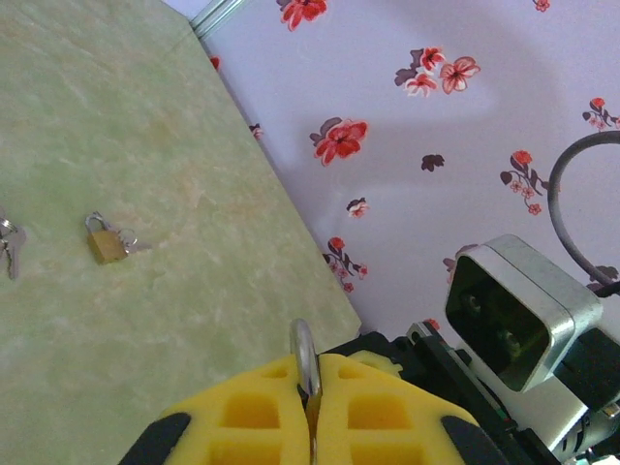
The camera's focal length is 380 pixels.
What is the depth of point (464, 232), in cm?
71.4
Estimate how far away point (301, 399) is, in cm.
7.1
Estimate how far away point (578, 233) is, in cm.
65.8
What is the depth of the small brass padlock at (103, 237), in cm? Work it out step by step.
Physical size: about 2.5 cm
Edges: (89, 245), (116, 231)
Apparent size = sqrt((116 - 89)^2 + (245 - 231)^2) = 30 px
Depth = focal length * physical size / apparent size = 380 * 2.5 / 30 = 31.7 cm
